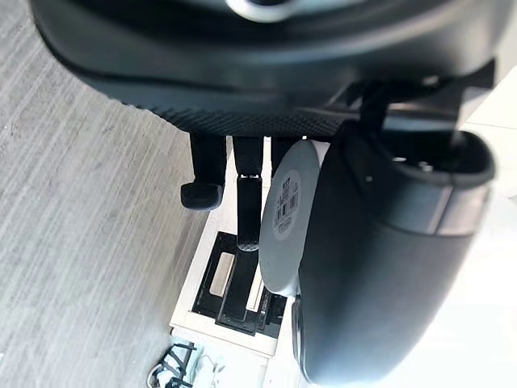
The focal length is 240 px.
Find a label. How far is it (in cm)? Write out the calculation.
Location: (287, 196)
Edge pixels: (282, 240), (292, 170)
Size in the image = sqrt((292 - 282)^2 + (240 - 170)^2) = 71 px
Real size: about 2.8 cm
Distance = focal length * real size / size in the image = 240 * 2.8 / 71 = 9.5 cm
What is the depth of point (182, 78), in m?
0.046
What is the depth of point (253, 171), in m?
0.150
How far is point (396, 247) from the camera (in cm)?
4.7
